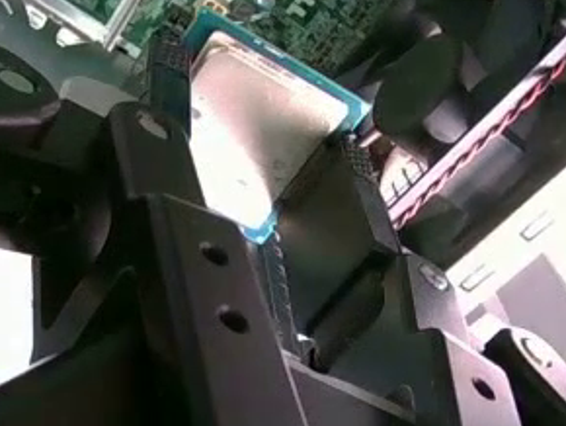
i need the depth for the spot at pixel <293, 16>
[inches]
Around 13.4 in.
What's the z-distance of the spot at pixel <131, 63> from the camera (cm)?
Around 35.2 cm.
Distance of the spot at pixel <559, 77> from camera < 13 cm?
No.
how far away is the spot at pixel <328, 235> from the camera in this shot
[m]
Around 0.149 m.
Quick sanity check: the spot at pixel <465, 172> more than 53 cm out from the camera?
No.
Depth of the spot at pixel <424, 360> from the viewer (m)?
Around 0.107 m.
